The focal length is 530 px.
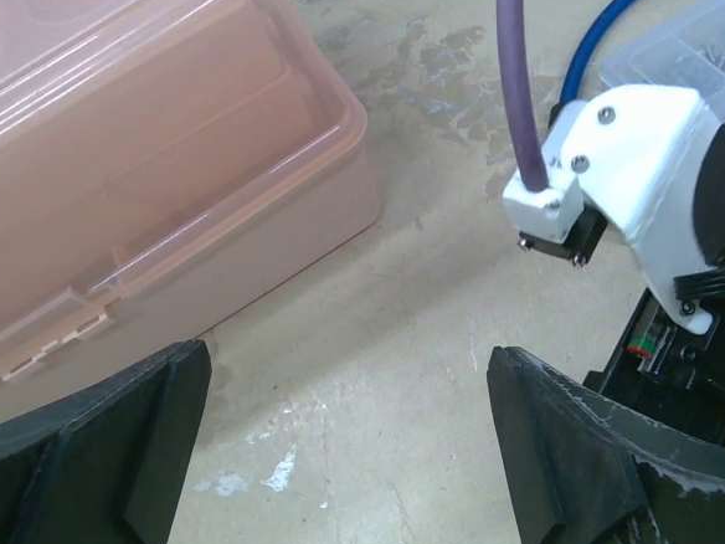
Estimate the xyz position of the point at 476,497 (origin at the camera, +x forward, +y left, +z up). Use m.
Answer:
(0.302, -0.065, -0.128)

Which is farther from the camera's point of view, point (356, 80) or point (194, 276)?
point (356, 80)

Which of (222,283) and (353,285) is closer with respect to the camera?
(222,283)

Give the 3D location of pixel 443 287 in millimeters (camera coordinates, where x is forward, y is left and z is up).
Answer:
(360, -55, -10)

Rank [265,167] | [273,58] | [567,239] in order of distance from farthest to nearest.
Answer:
[265,167], [273,58], [567,239]

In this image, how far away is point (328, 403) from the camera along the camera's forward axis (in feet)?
1.147

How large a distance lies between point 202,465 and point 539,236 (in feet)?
0.920

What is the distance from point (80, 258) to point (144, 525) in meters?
0.200

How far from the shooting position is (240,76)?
24.9 centimetres

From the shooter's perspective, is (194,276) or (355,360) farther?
(355,360)

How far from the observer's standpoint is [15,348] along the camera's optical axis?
28.6 cm

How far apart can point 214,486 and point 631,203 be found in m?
0.307

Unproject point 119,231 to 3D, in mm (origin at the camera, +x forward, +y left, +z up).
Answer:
(272, 123, 20)

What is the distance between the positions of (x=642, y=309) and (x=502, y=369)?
8.0cm

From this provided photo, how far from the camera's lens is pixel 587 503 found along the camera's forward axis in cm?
8.3

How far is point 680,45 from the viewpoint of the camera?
339mm

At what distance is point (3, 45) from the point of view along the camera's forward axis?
234 millimetres

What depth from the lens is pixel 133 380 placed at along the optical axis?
0.108 m

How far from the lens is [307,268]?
397mm

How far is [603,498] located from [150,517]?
0.291 ft

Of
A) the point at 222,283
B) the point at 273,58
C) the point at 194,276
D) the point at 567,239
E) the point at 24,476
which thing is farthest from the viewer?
the point at 222,283

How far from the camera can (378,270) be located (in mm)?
379

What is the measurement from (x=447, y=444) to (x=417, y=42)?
1.100 feet
